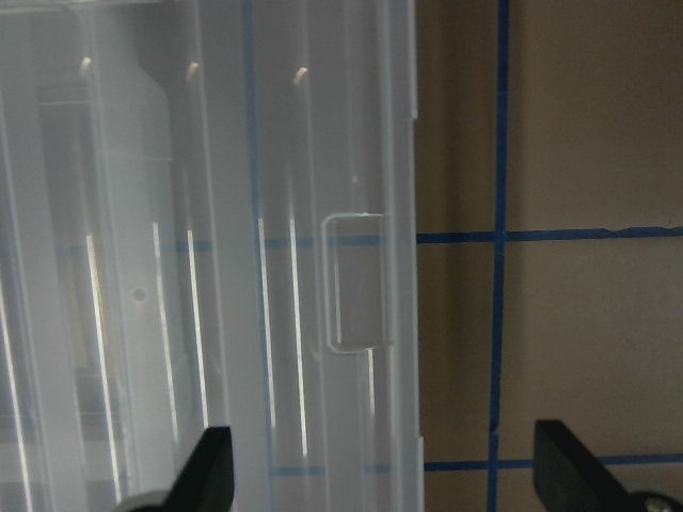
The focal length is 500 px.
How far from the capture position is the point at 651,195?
1.564 feet

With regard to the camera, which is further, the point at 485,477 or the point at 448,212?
the point at 485,477

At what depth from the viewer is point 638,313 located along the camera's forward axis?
19.44 inches

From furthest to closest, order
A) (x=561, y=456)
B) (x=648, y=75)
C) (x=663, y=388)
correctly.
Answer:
(x=663, y=388) → (x=648, y=75) → (x=561, y=456)

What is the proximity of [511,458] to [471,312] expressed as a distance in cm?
16.4

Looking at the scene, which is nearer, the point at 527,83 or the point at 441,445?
the point at 527,83

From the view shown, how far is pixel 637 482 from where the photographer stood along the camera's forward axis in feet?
1.708

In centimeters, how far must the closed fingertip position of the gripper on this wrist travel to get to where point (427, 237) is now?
34.1

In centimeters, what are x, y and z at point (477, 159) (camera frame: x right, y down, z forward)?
(12.8, -9.2, 47.4)

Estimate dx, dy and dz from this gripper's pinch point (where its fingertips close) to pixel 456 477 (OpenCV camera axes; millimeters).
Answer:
(106, 175, 361)

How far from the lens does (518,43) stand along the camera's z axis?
458 millimetres

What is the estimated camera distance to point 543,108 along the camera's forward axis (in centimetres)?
46.6

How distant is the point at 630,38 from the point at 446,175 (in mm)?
208

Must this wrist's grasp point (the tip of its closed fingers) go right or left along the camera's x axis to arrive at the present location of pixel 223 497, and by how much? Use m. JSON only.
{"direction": "left", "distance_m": 0.044}

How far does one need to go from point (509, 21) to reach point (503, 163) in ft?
0.422

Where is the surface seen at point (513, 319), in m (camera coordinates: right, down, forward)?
(0.170, 0.063, 0.496)

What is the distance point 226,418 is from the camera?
498 mm

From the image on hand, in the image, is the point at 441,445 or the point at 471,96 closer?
the point at 471,96

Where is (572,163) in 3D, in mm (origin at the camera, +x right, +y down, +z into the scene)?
(218, -88, 473)

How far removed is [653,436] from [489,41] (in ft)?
1.423

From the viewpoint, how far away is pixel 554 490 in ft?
0.431

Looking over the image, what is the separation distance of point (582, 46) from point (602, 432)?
384 mm

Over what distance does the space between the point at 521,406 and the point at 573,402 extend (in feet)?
0.176

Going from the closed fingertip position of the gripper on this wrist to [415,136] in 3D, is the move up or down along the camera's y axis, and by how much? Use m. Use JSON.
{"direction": "up", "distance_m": 0.172}

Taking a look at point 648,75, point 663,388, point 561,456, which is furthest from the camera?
point 663,388

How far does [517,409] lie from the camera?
51.0 centimetres

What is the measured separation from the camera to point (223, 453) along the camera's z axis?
0.443 feet
